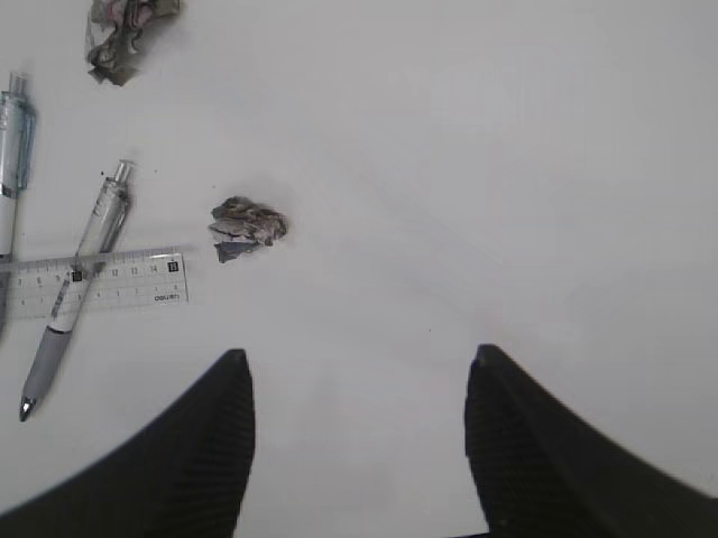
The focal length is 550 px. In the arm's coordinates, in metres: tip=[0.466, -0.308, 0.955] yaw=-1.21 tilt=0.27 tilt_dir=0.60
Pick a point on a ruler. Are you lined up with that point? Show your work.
Ruler: pixel (148, 277)
Where the gripper would land: (371, 244)
Gap right in the picture ≈ -0.115 m
Gap up in the picture ≈ -0.016 m
Picture right, in the arm's axes = (cos(yaw), sin(yaw)) = (cos(-1.21), sin(-1.21)) = (0.353, -0.936)
Picture up, in the arm's axes = (-sin(yaw), cos(yaw)) = (0.936, 0.353)
Move = gap right · picture right + gap up · picture up = -0.115 · (0.353, -0.936) + (-0.016) · (0.936, 0.353) = (-0.056, 0.102) m
Goal = tip + move = (0.466, -0.308) + (-0.056, 0.102) = (0.410, -0.206) m
Distance to move = √((-0.056)² + 0.102²) = 0.116 m
Lined up (within 0.02 m)? 0.116 ≥ 0.02, so no
